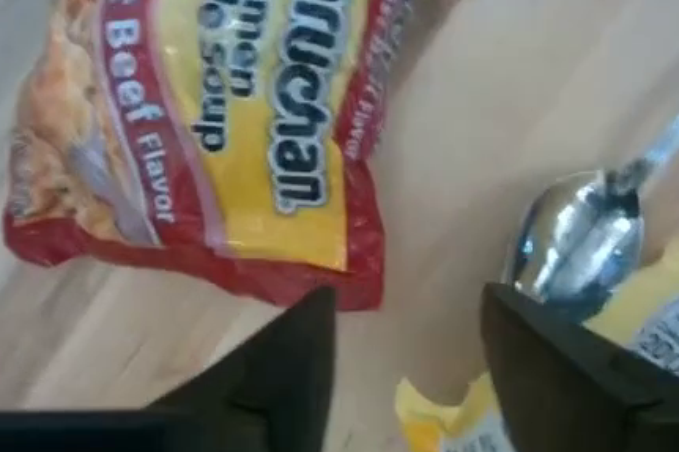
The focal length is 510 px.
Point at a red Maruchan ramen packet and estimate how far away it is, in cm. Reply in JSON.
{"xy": [200, 109], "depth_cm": 12.4}
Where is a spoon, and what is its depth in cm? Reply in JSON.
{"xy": [578, 244], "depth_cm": 14.8}
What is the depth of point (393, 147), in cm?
16.9
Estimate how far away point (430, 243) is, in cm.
16.9
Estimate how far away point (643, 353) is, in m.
0.13
